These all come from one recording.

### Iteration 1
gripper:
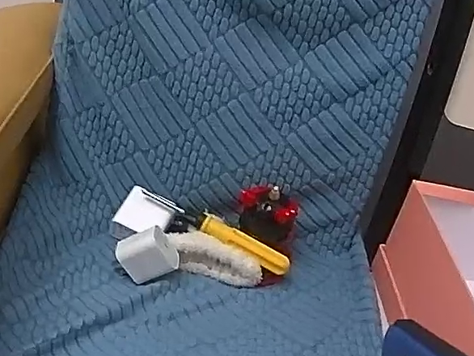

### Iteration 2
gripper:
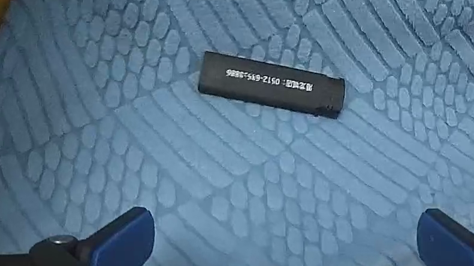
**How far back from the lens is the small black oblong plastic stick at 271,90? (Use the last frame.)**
Close to 0.243 m.

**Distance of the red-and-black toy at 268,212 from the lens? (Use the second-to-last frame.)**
Approximately 0.579 m.

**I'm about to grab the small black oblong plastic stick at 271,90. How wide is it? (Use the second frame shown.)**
My estimate is 0.024 m.

